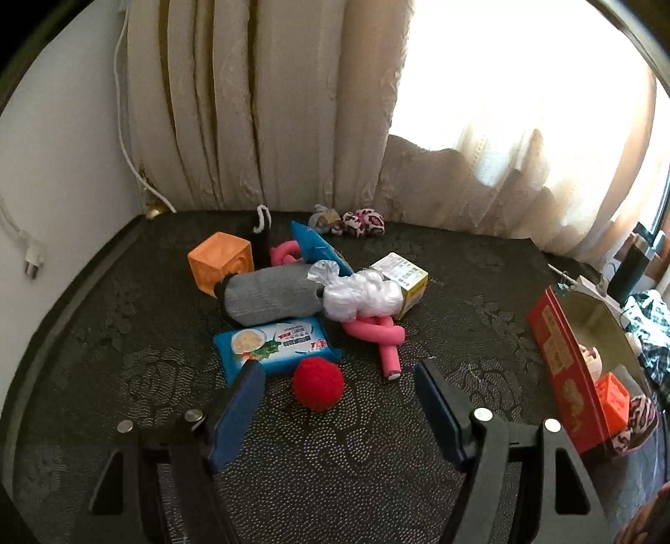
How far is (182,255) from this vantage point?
1.052ft

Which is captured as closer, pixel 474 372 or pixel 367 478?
pixel 367 478

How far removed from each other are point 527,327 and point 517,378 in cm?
9.5

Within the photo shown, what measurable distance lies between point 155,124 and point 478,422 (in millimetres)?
537

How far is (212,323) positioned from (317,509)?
20.3cm

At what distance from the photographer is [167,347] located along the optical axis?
0.217 m

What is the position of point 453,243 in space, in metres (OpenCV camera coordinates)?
(0.200, -0.088, 0.411)

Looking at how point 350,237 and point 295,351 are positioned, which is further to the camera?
point 350,237

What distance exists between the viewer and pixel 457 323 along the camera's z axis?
0.278m

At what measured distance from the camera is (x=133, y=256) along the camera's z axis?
316 mm

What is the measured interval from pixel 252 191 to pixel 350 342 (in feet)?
1.074

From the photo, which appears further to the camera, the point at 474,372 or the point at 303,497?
the point at 474,372

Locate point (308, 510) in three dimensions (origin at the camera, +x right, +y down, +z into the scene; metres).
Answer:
(-0.021, 0.152, 0.132)

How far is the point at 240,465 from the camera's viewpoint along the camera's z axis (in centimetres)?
15.1

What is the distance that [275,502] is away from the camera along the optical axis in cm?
13.4

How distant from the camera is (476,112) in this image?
0.289 metres

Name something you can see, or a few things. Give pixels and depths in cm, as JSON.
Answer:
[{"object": "fuzzy red ball", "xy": [318, 383], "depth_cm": 17.7}]

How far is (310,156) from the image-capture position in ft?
1.202
